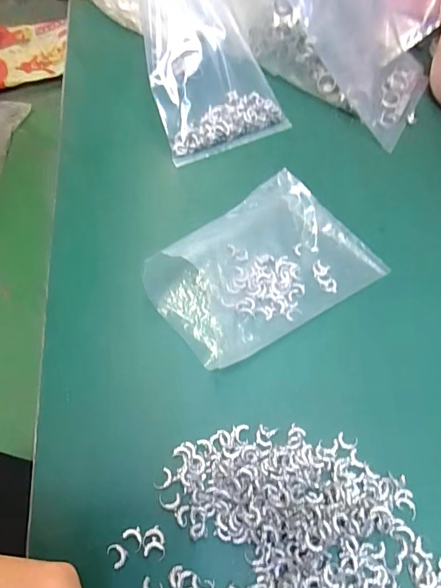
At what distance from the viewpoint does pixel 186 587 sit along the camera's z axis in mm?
247

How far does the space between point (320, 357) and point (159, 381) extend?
5.84 inches

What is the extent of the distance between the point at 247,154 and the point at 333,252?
0.510 feet

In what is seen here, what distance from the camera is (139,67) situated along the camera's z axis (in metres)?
0.532

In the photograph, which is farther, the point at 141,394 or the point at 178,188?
the point at 178,188

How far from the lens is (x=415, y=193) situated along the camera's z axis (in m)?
0.468

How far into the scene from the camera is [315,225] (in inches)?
16.53

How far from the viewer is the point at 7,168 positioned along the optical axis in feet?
4.664

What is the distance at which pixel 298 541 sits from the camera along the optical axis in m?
0.263

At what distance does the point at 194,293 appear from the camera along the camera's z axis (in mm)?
374

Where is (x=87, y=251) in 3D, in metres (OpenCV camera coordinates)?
(-0.136, -0.040, 0.410)

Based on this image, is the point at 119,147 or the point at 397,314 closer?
the point at 397,314

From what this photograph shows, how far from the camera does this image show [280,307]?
0.368 m

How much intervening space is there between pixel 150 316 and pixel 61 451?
133mm

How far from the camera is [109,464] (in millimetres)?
286

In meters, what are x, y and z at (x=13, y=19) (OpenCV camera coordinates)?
(-0.941, -1.214, 1.936)

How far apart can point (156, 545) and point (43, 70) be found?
1.823m

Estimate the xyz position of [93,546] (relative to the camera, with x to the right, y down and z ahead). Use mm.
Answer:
(-87, 173, 254)

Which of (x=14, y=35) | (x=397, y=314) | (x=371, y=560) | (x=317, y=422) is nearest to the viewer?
(x=371, y=560)

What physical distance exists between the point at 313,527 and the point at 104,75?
553 millimetres

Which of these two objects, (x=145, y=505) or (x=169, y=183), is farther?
(x=169, y=183)

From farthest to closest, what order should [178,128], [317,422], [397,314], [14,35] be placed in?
[14,35]
[178,128]
[397,314]
[317,422]

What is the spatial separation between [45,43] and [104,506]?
1943 millimetres
